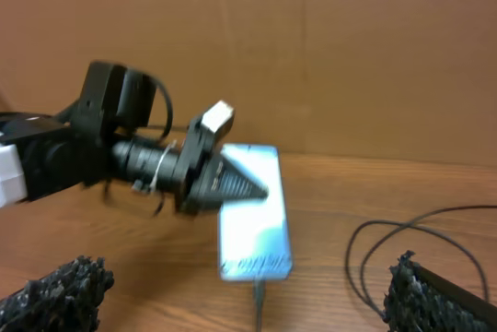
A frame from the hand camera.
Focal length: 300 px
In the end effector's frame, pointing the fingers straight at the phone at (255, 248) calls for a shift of 0.005m to the right and 0.130m down.
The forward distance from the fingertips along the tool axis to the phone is 0.167m.
